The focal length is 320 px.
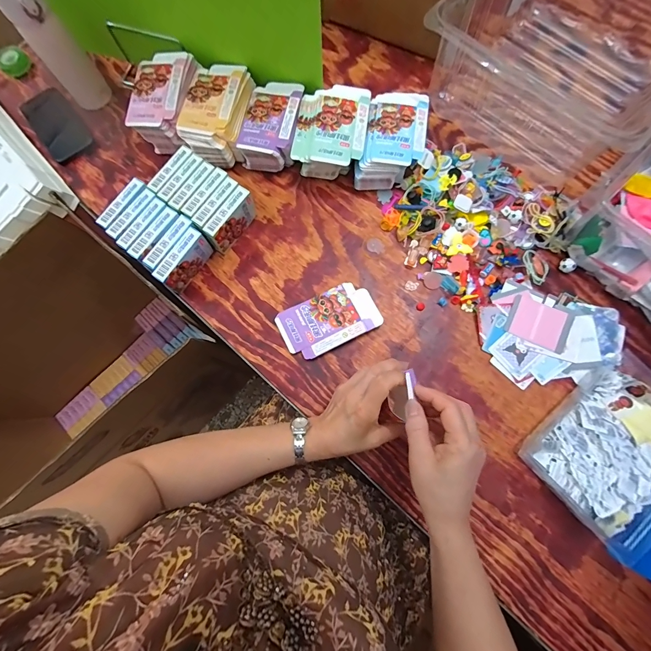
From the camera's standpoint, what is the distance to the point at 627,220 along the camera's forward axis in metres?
0.47

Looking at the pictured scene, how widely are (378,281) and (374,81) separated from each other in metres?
0.41

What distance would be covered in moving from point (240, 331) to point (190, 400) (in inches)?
15.43

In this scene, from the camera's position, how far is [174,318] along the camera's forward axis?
0.95 m

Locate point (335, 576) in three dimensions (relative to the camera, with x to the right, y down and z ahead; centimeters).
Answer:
(0.8, 19.9, 25.4)

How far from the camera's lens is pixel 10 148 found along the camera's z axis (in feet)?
1.73

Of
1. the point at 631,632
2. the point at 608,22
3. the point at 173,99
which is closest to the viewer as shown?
the point at 631,632

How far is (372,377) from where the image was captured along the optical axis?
36.8 cm

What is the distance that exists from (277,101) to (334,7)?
268 millimetres

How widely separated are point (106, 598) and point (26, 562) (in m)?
0.06

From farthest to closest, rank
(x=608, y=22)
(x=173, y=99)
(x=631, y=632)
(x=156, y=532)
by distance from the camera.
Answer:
(x=608, y=22) → (x=173, y=99) → (x=631, y=632) → (x=156, y=532)

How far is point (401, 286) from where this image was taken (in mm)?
520

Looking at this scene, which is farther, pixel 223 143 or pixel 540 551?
pixel 223 143

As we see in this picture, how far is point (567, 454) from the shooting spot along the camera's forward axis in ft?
1.42

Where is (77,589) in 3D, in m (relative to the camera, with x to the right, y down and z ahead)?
(-0.144, 0.153, 0.187)

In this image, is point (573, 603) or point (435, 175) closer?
point (573, 603)

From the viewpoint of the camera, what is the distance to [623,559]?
1.252ft

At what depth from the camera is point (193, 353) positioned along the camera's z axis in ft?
1.78

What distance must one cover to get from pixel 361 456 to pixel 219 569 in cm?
27.5

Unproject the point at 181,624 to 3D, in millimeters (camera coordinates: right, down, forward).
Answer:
(-82, 170, 183)

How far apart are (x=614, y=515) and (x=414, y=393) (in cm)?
32.1

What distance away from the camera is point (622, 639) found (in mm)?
403
